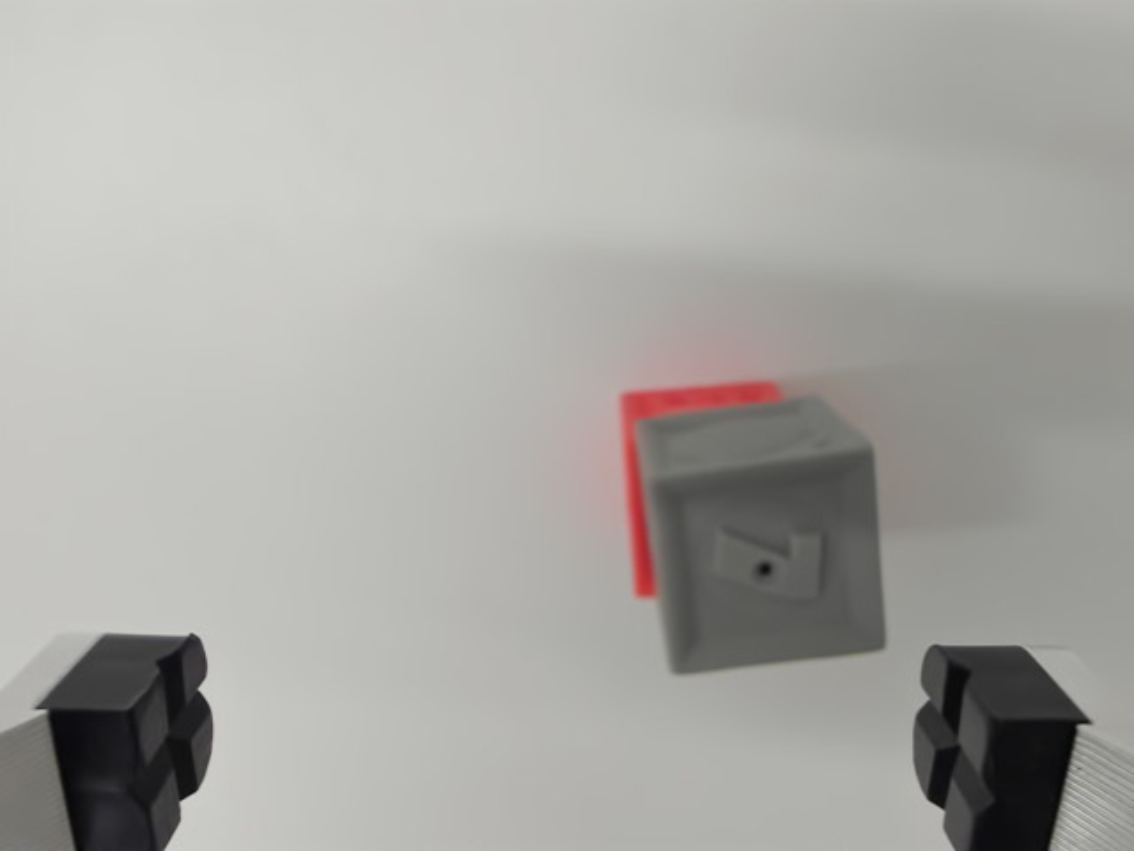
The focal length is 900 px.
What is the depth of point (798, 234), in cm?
30.6
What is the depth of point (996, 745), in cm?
9.1
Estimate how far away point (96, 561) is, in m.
0.342
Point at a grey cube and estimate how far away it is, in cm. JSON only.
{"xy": [762, 495], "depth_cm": 21.9}
